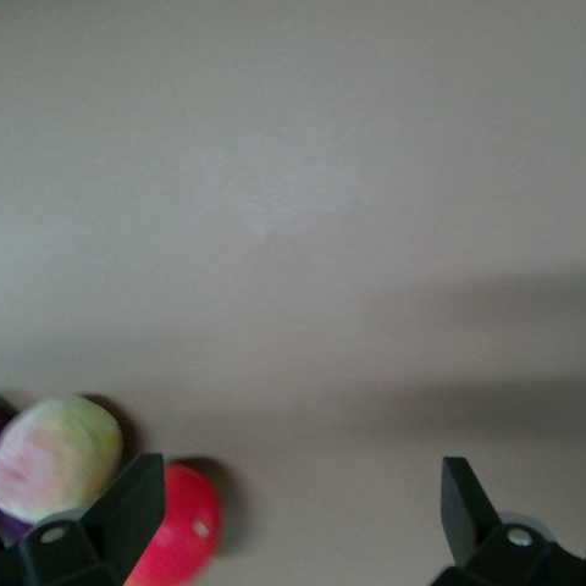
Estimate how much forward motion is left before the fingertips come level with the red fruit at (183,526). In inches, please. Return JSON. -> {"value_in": 4.3}
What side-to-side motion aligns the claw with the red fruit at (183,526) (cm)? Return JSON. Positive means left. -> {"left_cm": 8.1}
